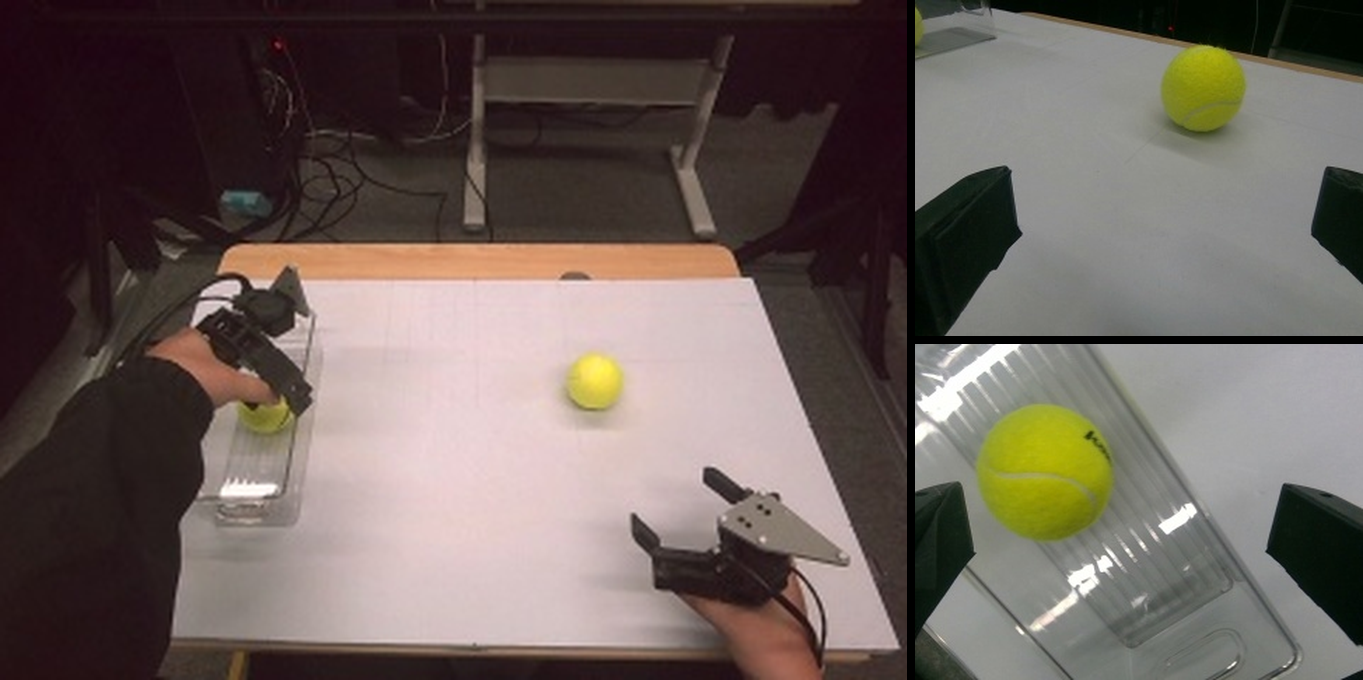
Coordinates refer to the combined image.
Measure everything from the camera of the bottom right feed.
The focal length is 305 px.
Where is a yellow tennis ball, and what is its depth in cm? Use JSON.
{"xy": [1044, 472], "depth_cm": 12.7}
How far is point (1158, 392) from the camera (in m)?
0.180
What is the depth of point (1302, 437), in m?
0.186
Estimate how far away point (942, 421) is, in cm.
18.4
